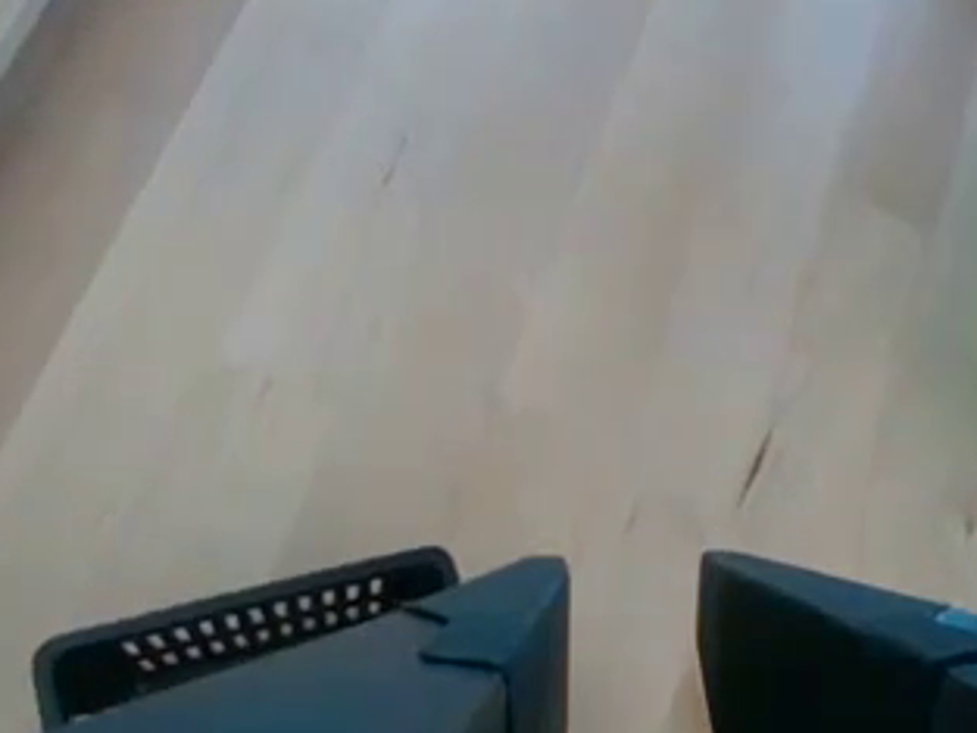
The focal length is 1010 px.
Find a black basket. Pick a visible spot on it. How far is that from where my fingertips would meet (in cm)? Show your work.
Where the fingertips would meet: pixel (622, 611), depth ≈ 11.0 cm
Black basket: pixel (107, 662), depth ≈ 26.9 cm
Forward = object depth - fingertip depth = 26.9 - 11.0 = 15.9 cm
Right of the fingertips ≈ -12.3 cm
Down from the fingertips ≈ 4.2 cm
Distance = √(forward² + right² + down²) = √(15.9² + (-12.3)² + 4.2²) = 20.5 cm
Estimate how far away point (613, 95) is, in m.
0.401
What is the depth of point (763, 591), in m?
0.089
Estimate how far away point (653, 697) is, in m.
0.353
